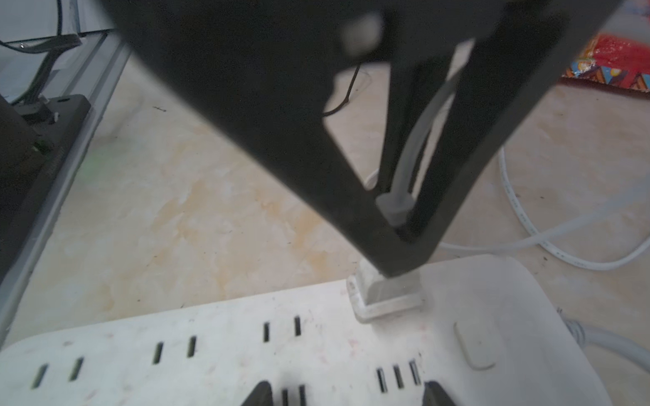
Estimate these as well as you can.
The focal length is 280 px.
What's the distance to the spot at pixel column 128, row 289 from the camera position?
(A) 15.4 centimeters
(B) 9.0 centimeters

A

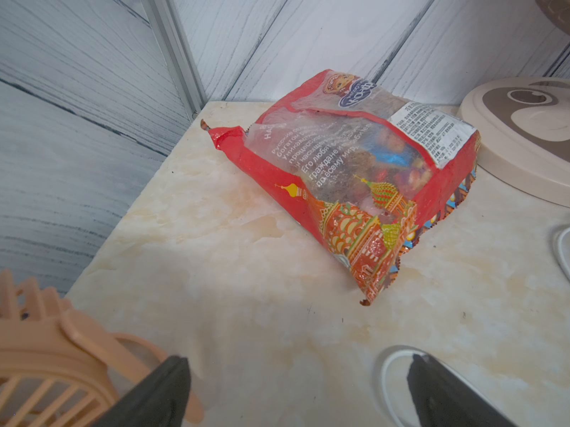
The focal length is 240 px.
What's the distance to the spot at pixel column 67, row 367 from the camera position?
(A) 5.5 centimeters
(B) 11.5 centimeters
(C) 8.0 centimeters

C

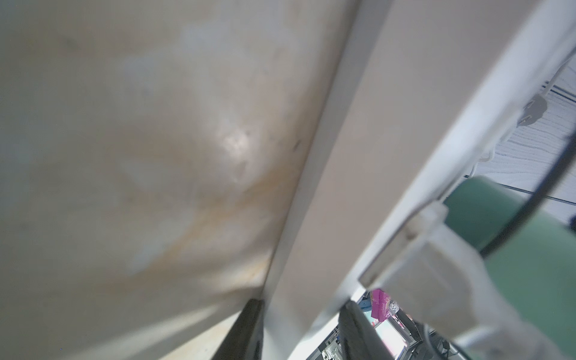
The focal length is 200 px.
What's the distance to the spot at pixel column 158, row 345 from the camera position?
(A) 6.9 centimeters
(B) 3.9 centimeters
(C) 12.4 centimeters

A

